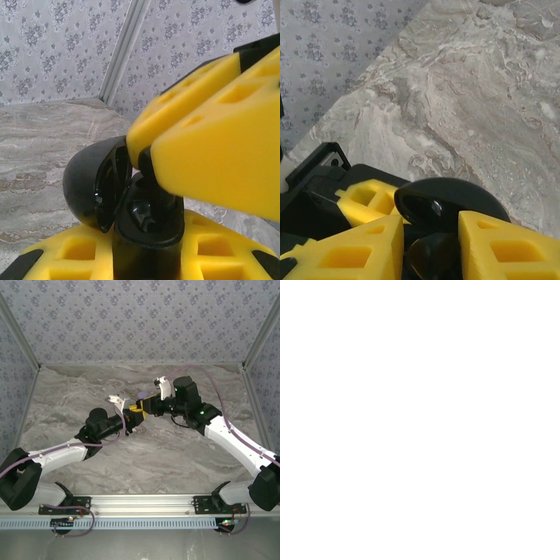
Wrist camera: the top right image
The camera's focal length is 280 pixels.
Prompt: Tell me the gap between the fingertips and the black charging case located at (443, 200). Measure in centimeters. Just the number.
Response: 1

